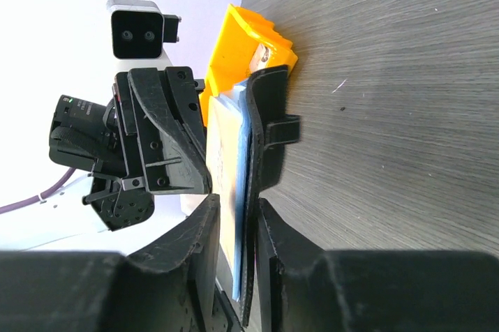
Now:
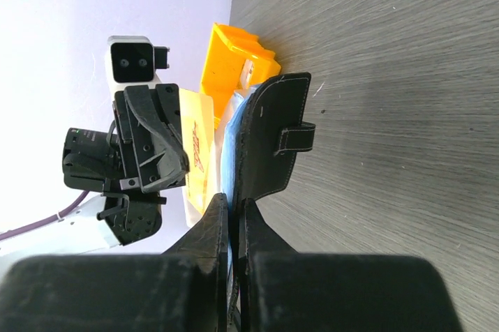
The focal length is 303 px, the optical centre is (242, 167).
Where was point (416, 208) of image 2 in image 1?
[441, 218]
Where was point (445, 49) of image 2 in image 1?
[491, 59]
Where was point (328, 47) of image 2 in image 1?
[354, 42]
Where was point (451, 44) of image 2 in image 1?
[498, 54]
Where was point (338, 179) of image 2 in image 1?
[353, 179]
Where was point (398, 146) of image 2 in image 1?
[426, 153]
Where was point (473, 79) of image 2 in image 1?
out of view
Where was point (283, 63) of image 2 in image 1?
[301, 54]
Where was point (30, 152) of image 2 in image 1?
[20, 120]
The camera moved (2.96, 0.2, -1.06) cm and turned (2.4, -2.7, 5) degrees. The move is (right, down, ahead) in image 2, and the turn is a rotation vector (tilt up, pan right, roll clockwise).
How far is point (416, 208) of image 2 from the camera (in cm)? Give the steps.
Match in image 1: (441, 218)
Lens distortion: small
Corrected for the turn = (441, 218) rotated by (-2.4, 2.7, -5) degrees = (468, 214)
Shift in x = 468 - 416 = 52 px
Pixels from centre = 468 - 242 = 226 px
Depth = (focal length · move right - pixels from centre · move ahead) / shift = (303 · 2.96 - 226 · (-1.06)) / 52 = (896.88 - (-239.56)) / 52 = 1136.44 / 52 = 21.9 cm
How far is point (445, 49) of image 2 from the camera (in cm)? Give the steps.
Match in image 1: (491, 59)
Lens distortion: small
Corrected for the turn = (491, 59) rotated by (-2.4, 2.7, -5) degrees = (501, 47)
Shift in x = 501 - 445 = 56 px
Pixels from centre = 501 - 242 = 259 px
Depth = (focal length · move right - pixels from centre · move ahead) / shift = (303 · 2.96 - 259 · (-1.06)) / 56 = (896.88 - (-274.54)) / 56 = 1171.42 / 56 = 20.9 cm
